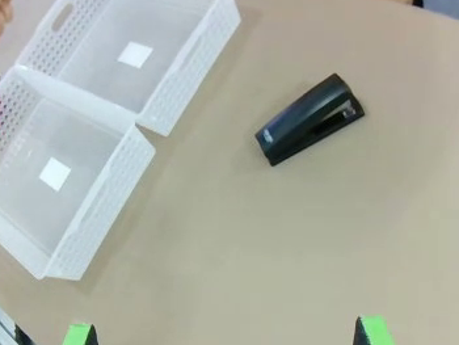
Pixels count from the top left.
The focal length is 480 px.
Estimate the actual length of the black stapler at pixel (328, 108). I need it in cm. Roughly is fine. 11 centimeters
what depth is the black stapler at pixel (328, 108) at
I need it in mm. 474 millimeters
